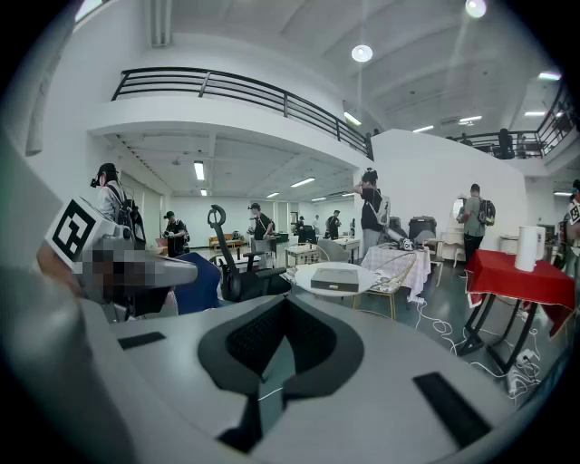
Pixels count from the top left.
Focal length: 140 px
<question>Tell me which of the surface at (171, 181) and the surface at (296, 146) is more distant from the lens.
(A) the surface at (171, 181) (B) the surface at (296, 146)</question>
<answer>A</answer>
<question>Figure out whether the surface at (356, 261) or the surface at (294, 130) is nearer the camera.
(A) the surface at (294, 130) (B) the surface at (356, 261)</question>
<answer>A</answer>
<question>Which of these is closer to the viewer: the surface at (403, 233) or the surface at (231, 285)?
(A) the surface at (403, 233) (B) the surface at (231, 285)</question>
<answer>B</answer>
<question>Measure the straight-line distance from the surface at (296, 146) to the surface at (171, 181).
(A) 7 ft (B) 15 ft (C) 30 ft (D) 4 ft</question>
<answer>B</answer>
